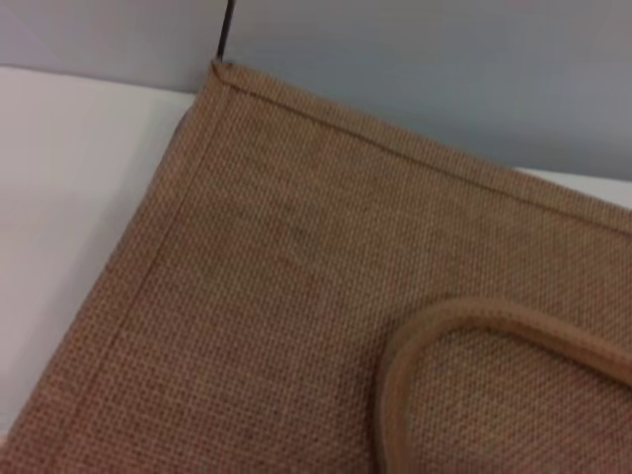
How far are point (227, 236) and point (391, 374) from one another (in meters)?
0.11

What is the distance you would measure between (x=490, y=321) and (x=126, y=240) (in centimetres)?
19.1

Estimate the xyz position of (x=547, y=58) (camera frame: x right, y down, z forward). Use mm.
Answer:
(143, -109, 364)

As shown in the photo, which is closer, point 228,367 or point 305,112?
point 228,367

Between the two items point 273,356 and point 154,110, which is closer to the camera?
point 273,356

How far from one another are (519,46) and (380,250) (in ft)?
0.49

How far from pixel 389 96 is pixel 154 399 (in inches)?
9.47

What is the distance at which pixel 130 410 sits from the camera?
25.9 centimetres

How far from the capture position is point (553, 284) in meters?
0.34

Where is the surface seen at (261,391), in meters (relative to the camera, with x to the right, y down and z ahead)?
(-0.022, 0.070, 0.277)

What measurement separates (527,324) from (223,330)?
0.16m

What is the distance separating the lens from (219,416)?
10.52 inches

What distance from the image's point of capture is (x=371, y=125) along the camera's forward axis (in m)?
0.37

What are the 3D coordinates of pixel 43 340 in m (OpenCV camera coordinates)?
(-0.124, 0.047, 0.284)

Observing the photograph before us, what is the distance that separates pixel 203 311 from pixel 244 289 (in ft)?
0.08

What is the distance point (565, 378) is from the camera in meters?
0.32

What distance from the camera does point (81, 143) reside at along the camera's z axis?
1.150ft

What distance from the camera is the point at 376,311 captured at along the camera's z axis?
0.31m

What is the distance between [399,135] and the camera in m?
0.38

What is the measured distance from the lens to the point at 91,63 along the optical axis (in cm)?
37.1
